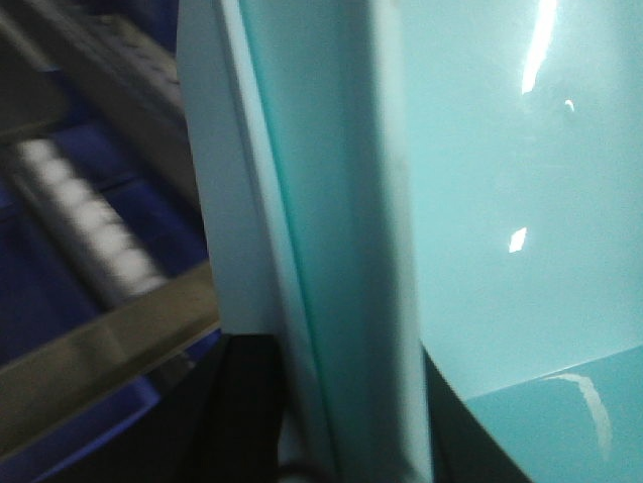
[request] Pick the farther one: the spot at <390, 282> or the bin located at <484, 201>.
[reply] the bin located at <484, 201>
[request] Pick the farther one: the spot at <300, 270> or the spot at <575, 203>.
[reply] the spot at <575, 203>
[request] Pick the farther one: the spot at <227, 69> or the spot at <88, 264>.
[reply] the spot at <88, 264>
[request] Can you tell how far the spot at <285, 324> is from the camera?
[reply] ~9.0 centimeters
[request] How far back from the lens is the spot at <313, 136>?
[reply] ~8.1 centimeters
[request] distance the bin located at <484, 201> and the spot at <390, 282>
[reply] ~12.0 centimeters
